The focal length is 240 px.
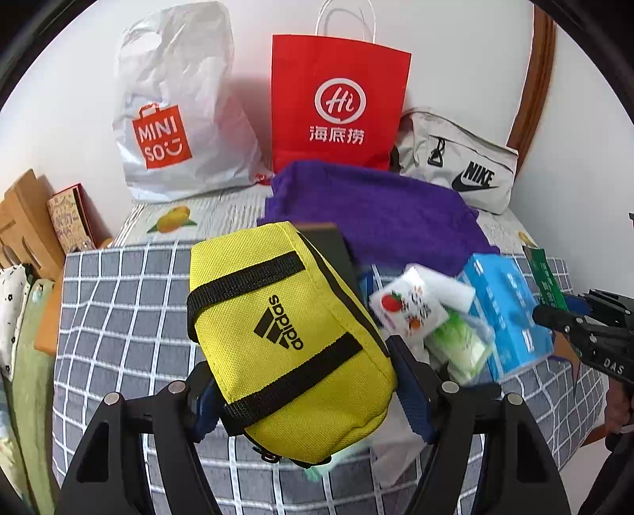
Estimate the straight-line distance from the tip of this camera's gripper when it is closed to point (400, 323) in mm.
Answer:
121

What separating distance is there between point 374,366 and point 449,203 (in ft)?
1.410

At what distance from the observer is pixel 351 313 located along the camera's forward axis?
0.357 feet

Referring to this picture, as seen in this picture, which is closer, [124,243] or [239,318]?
[239,318]

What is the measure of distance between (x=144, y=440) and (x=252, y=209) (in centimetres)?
34.0

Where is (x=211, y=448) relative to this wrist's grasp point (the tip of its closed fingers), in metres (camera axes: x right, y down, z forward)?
(-0.086, 0.112, 0.024)

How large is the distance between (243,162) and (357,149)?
204mm

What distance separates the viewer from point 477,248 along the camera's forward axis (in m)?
0.328

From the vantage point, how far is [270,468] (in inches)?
5.85

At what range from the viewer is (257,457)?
0.155 metres

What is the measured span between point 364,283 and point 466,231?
0.237m

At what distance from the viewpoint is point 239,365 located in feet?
0.275

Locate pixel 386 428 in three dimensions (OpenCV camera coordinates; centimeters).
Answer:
(6.6, 13.7, 18.0)

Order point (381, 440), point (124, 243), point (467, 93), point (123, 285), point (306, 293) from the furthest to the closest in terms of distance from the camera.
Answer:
point (467, 93) → point (124, 243) → point (123, 285) → point (381, 440) → point (306, 293)

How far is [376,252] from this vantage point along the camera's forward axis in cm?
28.6

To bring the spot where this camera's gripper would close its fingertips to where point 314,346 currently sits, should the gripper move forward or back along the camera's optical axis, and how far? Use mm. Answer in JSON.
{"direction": "back", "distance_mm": 33}

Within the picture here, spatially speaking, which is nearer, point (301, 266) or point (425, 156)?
point (301, 266)

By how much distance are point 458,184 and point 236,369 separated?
20.23 inches

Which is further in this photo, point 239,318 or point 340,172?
point 340,172

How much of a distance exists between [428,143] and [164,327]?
0.536 meters

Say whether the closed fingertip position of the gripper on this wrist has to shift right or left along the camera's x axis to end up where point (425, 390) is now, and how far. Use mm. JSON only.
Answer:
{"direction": "right", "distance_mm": 40}

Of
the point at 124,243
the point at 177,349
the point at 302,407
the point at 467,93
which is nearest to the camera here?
the point at 302,407

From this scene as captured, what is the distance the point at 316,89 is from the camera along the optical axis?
0.307 m

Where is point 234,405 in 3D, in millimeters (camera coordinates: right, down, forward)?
(-28, 47, 76)

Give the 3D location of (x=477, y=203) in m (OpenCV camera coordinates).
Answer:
(0.370, -0.161, 0.440)

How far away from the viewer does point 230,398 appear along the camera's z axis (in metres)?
0.077

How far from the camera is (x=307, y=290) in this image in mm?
109
